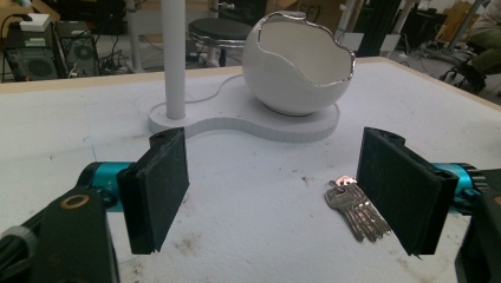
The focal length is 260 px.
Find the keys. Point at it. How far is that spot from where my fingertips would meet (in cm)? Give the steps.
Where the fingertips would meet: pixel (272, 158), depth: about 11.4 cm
Keys: pixel (357, 210), depth: about 22.6 cm
Ahead = object depth - fingertip depth = 22.6 - 11.4 = 11.2 cm
Right of the fingertips: about 8.5 cm
Down from the fingertips: about 5.4 cm
Total distance = sqrt(ahead^2 + right^2 + down^2) = sqrt(11.2^2 + 8.5^2 + 5.4^2) = 15.1 cm
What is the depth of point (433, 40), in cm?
357.0
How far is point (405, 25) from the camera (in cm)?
334.9
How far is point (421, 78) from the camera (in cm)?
58.3
